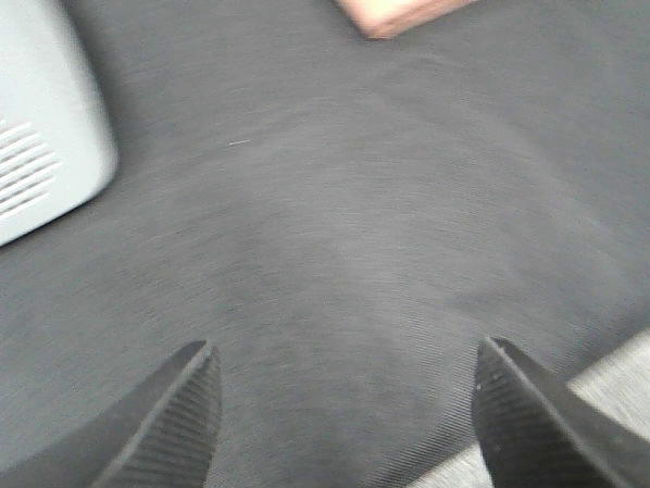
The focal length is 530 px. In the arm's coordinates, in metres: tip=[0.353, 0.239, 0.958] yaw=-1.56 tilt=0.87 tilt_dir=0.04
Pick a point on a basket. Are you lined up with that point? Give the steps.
Basket: at (49, 130)
Spot straight below the gripper: (347, 476)
Error right in the image: about -0.189 m
Error up in the image: about 0.195 m
Image right, in the arm's axes = (cos(yaw), sin(yaw)) = (cos(-1.56), sin(-1.56)) = (0.011, -1.000)
Image up, in the arm's axes = (-sin(yaw), cos(yaw)) = (1.000, 0.011)
Move = error right * image right + error up * image up = -0.189 * (0.011, -1.000) + 0.195 * (1.000, 0.011) = (0.193, 0.191) m
Target = tip + move = (0.353, 0.239) + (0.193, 0.191) = (0.546, 0.430) m
Length of the move = sqrt(0.193^2 + 0.191^2) = 0.272 m
Lined up (within 0.02 m)? 0.272 >= 0.02, so no
